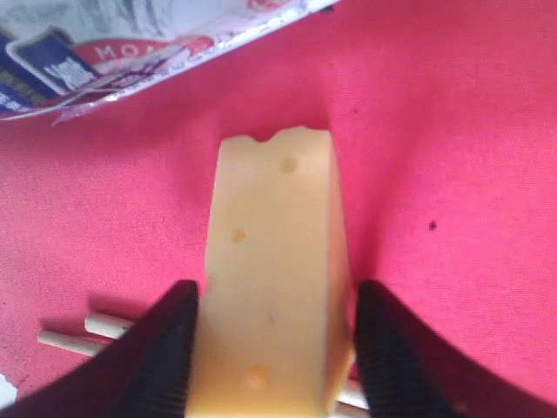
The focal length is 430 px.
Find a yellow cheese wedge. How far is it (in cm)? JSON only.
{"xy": [273, 348], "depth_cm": 9.8}
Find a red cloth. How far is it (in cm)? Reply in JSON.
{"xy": [432, 91], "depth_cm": 10.7}
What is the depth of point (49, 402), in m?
0.063
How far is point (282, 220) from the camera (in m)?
0.108
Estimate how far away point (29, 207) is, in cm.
14.9
